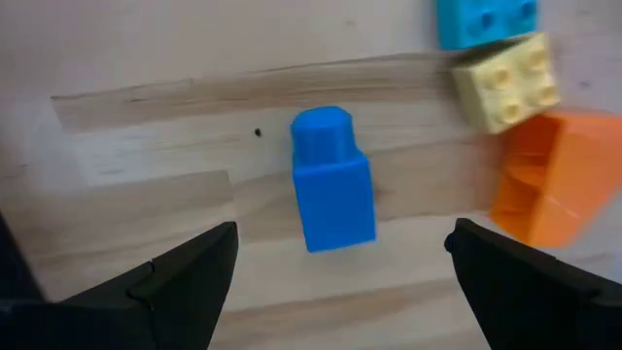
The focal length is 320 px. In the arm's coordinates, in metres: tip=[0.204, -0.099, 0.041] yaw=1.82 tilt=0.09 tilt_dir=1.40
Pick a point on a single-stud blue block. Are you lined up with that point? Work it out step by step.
Single-stud blue block: pixel (331, 164)
Spot straight below the gripper: (335, 207)
Gap right in the image ~ -0.001 m
Gap up in the image ~ 0.018 m
Image right, in the arm's axes = (cos(yaw), sin(yaw)) = (cos(1.82), sin(1.82)) = (-0.247, 0.969)
Image up, in the arm's axes = (-sin(yaw), cos(yaw)) = (-0.969, -0.247)
Move = gap right * image right + gap up * image up = -0.001 * (-0.247, 0.969) + 0.018 * (-0.969, -0.247) = (-0.017, -0.005) m
Target = tip + move = (0.204, -0.099) + (-0.017, -0.005) = (0.187, -0.104) m
Length of the move = sqrt((-0.017)**2 + (-0.005)**2) = 0.018 m
Lined up (within 0.02 m)? 0.018 < 0.02, so yes
